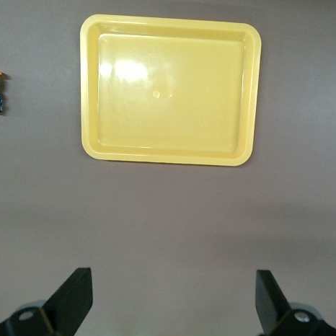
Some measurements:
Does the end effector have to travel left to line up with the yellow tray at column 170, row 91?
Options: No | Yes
Yes
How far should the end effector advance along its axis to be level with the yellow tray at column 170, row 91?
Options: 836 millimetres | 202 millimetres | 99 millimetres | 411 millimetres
411 millimetres
